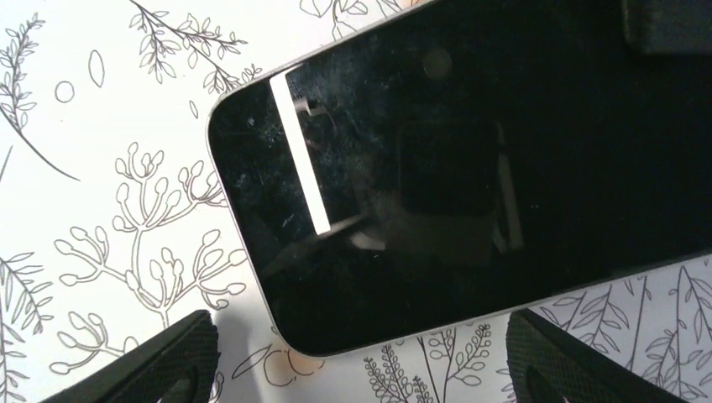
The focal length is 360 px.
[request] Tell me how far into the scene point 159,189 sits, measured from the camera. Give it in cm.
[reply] 10.2 cm
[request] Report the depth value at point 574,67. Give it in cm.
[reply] 8.8 cm
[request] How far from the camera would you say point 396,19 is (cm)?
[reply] 9.1 cm
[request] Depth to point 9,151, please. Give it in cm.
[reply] 10.2 cm
